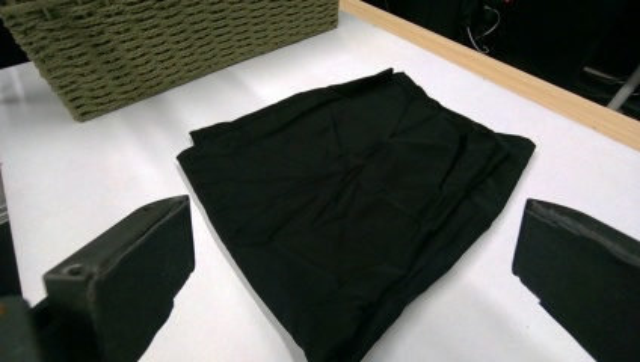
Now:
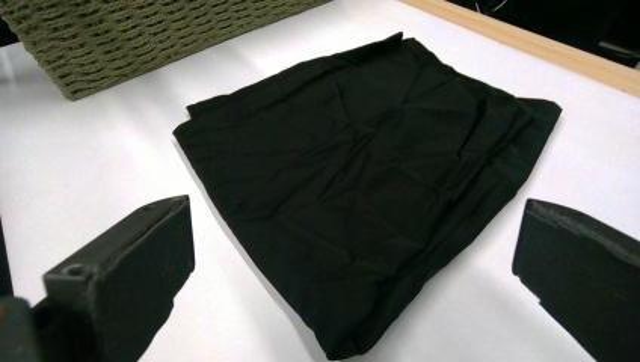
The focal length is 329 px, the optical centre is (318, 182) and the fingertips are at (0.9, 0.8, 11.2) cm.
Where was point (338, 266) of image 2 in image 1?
[327, 290]
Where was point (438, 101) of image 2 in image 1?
[423, 136]
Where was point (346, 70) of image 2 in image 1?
[339, 102]
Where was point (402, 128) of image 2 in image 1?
[389, 161]
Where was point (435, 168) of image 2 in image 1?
[418, 199]
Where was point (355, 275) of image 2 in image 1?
[342, 300]
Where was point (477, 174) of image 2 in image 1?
[456, 206]
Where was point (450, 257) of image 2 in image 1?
[429, 283]
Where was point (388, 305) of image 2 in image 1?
[371, 328]
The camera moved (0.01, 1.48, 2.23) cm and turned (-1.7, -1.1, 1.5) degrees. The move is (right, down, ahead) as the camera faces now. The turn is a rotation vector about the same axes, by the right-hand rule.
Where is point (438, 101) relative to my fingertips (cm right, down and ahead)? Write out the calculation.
In image 1: (423, 136)
Lens distortion: small
Without the rotation = (423, 136) rotated by (1.7, 1.1, -1.5) degrees = (429, 123)
Shift in y = 123 - 101 = 22 px
Pixels from centre = 123 - 182 = -59 px
Depth = (focal length × move down - pixels from centre × move ahead) / shift = (329 × 1.48 - (-59) × 2.23) / 22 = (486.92 - (-131.57)) / 22 = 618.49 / 22 = 28.1 cm
Right of the camera = (x - centre x) × depth / focal length = (438 - 318) × 28.1 / 329 = 10.2 cm
Down from the camera = (y - centre y) × depth / focal length = (101 - 182) × 28.1 / 329 = -6.9 cm
Offset = (right, down, depth) - fingertips = (10.2, -6.9, 28.1) - (0.9, 0.8, 11.2) = (9.3, -7.7, 16.9) cm
Would the fingertips close on that exact spot? no
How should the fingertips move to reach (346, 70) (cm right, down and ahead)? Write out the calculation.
In image 1: (339, 102)
Lens distortion: small
Without the rotation = (339, 102) rotated by (1.7, 1.1, -1.5) degrees = (343, 91)
Shift in y = 91 - 70 = 21 px
Pixels from centre = 91 - 182 = -91 px
Depth = (focal length × move down - pixels from centre × move ahead) / shift = (329 × 1.48 - (-91) × 2.23) / 21 = (486.92 - (-202.93)) / 21 = 689.85 / 21 = 32.9 cm
Right of the camera = (x - centre x) × depth / focal length = (346 - 318) × 32.9 / 329 = 2.8 cm
Down from the camera = (y - centre y) × depth / focal length = (70 - 182) × 32.9 / 329 = -11.2 cm
Offset = (right, down, depth) - fingertips = (2.8, -11.2, 32.9) - (0.9, 0.8, 11.2) = (1.9, -12.0, 21.7) cm
Would the fingertips close on that exact spot? no
